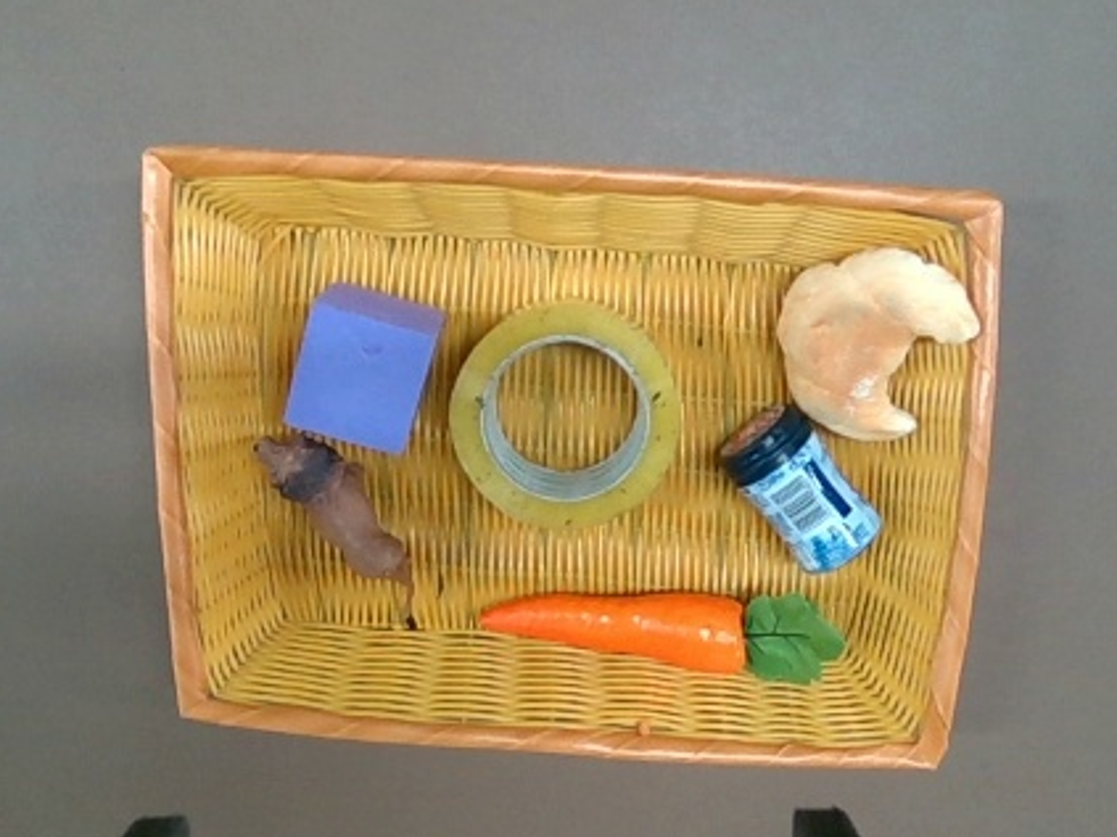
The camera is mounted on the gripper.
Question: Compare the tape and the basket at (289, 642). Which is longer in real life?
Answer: The basket

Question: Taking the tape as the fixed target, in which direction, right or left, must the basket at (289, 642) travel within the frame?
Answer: Right

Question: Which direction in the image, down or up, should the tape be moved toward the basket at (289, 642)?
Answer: Down

